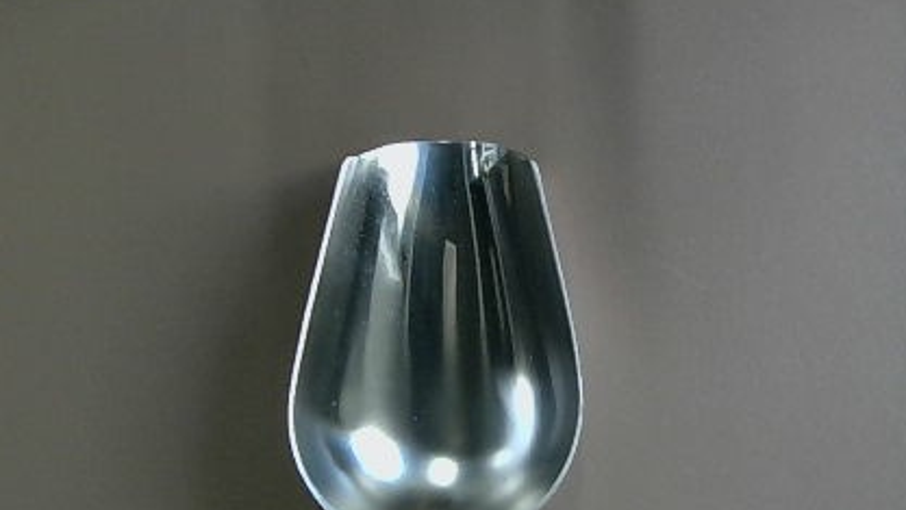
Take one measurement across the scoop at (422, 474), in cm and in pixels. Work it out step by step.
Actual span ≈ 8.5 cm
Edge pixels: (303, 474), (563, 474)
Span in pixels = 563 − 303 = 260 px
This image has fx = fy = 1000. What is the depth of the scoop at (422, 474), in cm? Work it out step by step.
Distance = focal length × actual span ÷ span in pixels = 1000 × 8.5 ÷ 260 = 32.7 cm
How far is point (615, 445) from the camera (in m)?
0.367
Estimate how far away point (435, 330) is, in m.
0.342
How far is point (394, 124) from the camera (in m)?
0.373
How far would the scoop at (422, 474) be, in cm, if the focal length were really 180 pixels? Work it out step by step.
Distance = focal length × actual span ÷ span in pixels = 180 × 8.5 ÷ 260 = 5.9 cm
